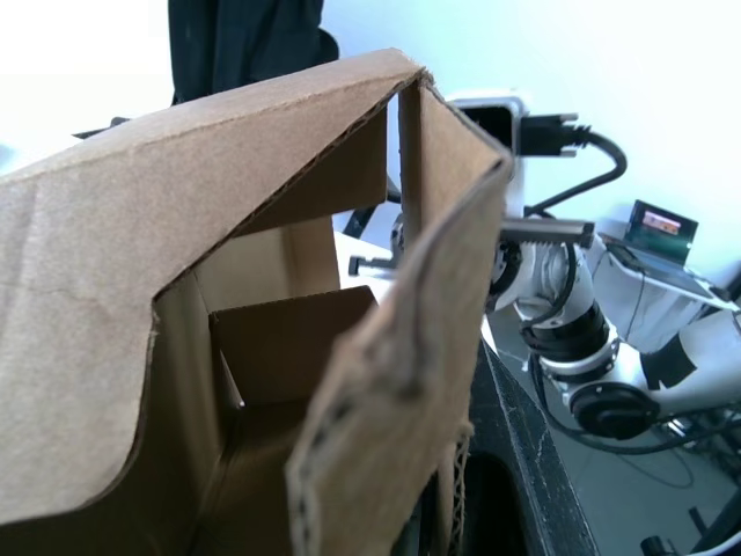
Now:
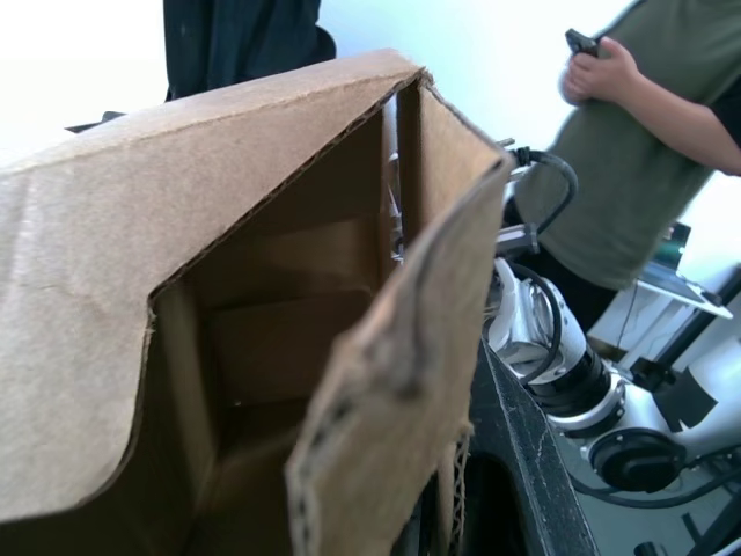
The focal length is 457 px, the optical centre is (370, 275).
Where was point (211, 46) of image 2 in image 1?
[216, 50]
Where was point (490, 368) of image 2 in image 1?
on the gripper
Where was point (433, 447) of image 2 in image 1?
on the gripper
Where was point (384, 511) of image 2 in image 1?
on the gripper
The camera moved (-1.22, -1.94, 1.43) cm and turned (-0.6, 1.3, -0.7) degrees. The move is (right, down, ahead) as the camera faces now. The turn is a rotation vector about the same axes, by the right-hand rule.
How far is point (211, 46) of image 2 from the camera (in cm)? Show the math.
In image 1: (216, 50)
Lens distortion: small
Corrected for the turn = (216, 50) rotated by (0.6, -1.3, 0.7) degrees = (206, 40)
Shift in y = 40 - 46 = -6 px, too small to triangulate
Estimated depth ~ 83.6 cm
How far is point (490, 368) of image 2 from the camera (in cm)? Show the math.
In image 1: it moves with the camera, so can't triangulate
Estimated depth ~ 7.5 cm
